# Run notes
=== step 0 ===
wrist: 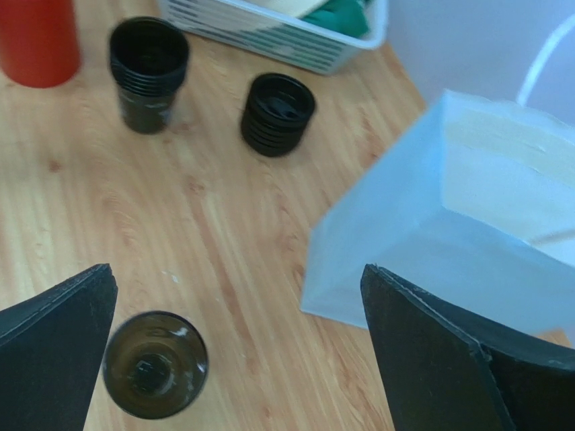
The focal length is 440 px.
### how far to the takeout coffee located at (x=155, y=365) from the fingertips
Approximately 33.8 cm.

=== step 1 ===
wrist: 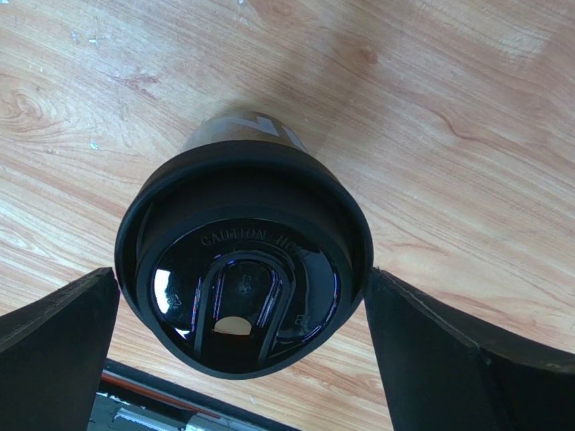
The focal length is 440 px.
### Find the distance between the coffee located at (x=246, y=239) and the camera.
It's about 12.7 cm away.

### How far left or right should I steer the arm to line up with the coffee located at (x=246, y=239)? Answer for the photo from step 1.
0.2 cm to the right to line up with the coffee located at (x=246, y=239).

